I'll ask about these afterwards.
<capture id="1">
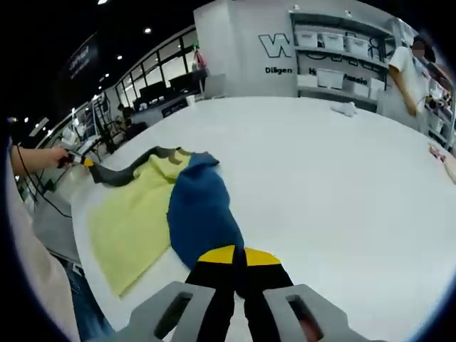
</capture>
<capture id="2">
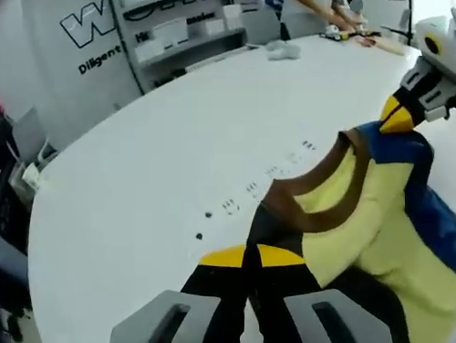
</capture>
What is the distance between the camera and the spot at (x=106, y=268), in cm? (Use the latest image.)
The distance between the lens and the spot at (x=106, y=268) is 22.9 cm.
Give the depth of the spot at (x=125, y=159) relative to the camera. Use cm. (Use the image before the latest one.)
The depth of the spot at (x=125, y=159) is 51.5 cm.
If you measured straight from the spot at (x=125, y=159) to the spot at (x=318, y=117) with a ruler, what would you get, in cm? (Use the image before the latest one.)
Measured in 3D, the distance from the spot at (x=125, y=159) to the spot at (x=318, y=117) is 82.5 cm.
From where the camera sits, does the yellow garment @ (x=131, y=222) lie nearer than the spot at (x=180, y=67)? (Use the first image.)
yes
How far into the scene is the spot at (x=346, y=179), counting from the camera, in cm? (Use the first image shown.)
In camera coordinates, the spot at (x=346, y=179) has a depth of 24.8 cm.
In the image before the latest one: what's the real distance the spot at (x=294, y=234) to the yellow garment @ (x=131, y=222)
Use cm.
The segment joining the spot at (x=294, y=234) and the yellow garment @ (x=131, y=222) has a length of 30.1 cm.
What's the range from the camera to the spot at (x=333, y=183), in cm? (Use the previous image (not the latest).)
The scene depth at the spot at (x=333, y=183) is 24.6 cm.
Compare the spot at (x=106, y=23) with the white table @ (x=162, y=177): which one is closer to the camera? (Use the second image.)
Between the spot at (x=106, y=23) and the white table @ (x=162, y=177), the one closer to the camera is the white table @ (x=162, y=177).
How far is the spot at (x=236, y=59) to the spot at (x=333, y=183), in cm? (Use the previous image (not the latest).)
Between the spot at (x=236, y=59) and the spot at (x=333, y=183), the distance is 258.5 cm.
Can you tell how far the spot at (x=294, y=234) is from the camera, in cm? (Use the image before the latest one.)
The distance between the lens and the spot at (x=294, y=234) is 19.1 cm.
